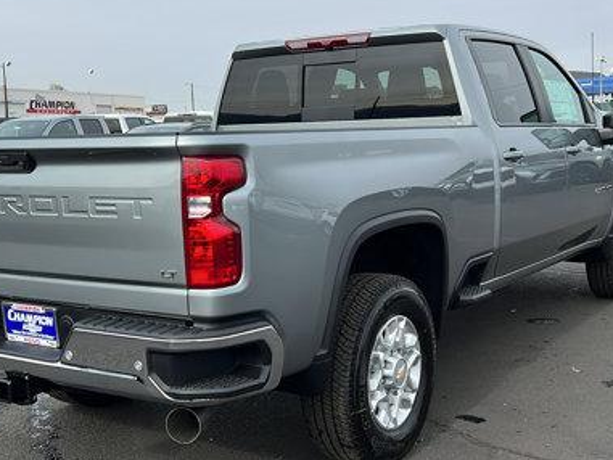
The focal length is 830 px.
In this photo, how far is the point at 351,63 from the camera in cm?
485

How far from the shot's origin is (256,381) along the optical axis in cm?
297

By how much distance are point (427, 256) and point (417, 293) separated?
0.37 metres

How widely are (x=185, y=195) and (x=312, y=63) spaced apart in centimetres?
238

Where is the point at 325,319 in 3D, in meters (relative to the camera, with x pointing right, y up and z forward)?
(0.07, -0.35, 3.28)

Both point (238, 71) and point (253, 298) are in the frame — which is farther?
point (238, 71)

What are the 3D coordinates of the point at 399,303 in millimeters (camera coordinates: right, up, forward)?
(410, -323, 3702)

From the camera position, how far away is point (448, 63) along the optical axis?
459 centimetres

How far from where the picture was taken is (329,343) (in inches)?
131

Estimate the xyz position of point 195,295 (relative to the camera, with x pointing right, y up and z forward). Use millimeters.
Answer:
(-382, -224, 2848)

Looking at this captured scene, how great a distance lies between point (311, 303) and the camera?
317 centimetres

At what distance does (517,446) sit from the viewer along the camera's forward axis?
3936mm

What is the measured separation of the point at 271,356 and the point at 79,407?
1998 mm

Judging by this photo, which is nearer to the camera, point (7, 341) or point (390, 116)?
point (7, 341)

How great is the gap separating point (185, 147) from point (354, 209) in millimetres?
842

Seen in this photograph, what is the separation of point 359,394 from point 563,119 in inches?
121

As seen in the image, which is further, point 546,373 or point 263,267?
point 546,373

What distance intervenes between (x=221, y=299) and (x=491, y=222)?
81.4 inches

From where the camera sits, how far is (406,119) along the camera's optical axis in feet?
15.2

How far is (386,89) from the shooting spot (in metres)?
4.73

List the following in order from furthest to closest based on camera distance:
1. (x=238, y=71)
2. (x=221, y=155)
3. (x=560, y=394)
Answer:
1. (x=238, y=71)
2. (x=560, y=394)
3. (x=221, y=155)

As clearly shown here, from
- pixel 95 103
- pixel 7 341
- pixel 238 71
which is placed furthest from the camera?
pixel 95 103

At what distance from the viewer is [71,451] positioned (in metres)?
3.99
